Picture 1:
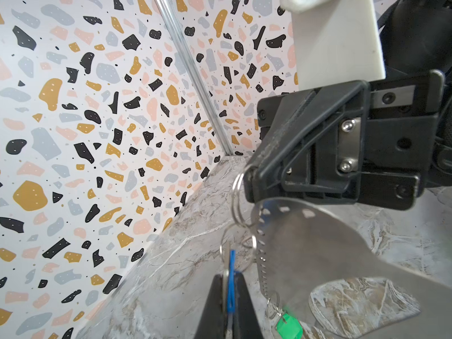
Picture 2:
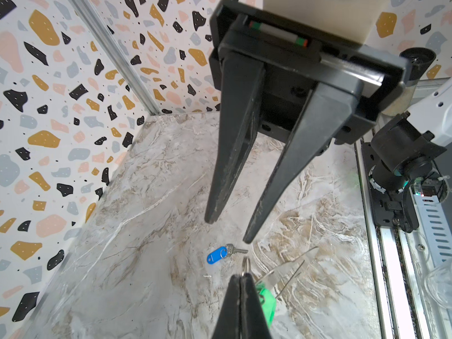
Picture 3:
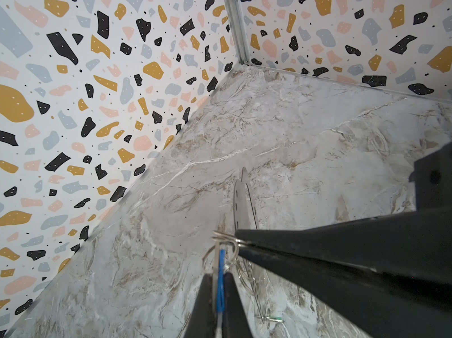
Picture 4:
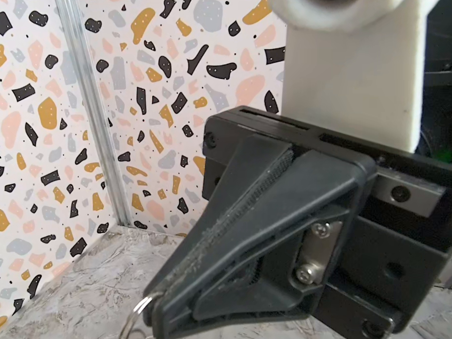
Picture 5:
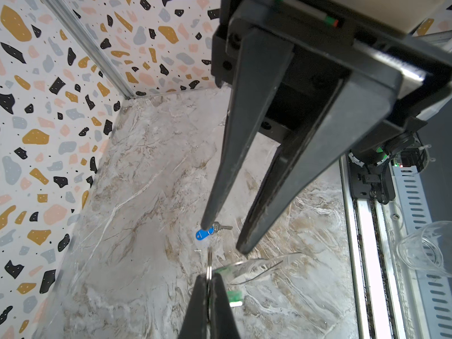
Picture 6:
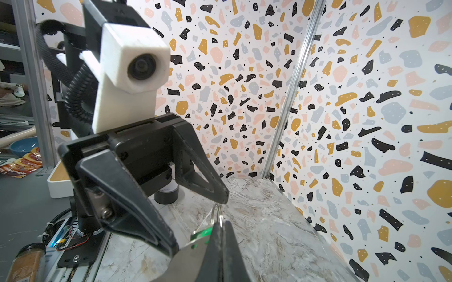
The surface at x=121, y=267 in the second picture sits forty-six centimetres from the camera.
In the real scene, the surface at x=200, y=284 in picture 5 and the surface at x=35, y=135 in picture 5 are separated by sixty-four centimetres, point to point.
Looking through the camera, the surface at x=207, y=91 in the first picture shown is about eighty-one centimetres away.
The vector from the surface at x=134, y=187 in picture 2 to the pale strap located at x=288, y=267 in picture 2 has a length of forty-eight centimetres.
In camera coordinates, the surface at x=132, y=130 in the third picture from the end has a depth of eighty-one centimetres.
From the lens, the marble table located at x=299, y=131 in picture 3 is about fifty-two centimetres away.
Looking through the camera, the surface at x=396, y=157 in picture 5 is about forty-five centimetres away.
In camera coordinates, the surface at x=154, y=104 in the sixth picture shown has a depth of fifteen centimetres.
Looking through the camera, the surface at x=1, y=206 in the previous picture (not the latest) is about thirty-nine centimetres away.
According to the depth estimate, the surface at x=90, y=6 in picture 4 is seventy-three centimetres from the camera.
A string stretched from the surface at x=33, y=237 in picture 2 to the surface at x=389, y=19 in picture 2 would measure ninety-nine centimetres.
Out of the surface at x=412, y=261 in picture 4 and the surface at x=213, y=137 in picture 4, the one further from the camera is the surface at x=213, y=137 in picture 4.
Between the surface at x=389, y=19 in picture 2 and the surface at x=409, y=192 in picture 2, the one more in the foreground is the surface at x=409, y=192 in picture 2.
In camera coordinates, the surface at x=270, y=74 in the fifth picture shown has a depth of eight centimetres.
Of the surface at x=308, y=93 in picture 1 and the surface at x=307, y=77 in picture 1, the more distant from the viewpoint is the surface at x=307, y=77 in picture 1.
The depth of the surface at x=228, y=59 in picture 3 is seventy-four centimetres.
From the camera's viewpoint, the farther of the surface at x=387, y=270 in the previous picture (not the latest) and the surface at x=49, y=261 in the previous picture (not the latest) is the surface at x=49, y=261 in the previous picture (not the latest).
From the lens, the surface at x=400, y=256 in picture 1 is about thirty-five centimetres away.
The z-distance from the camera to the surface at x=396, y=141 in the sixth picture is forty-six centimetres.
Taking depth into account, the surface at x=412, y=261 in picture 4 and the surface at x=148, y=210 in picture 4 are eighty-one centimetres apart.
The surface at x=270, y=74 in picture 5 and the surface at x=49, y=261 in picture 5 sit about seventy-two centimetres from each other.
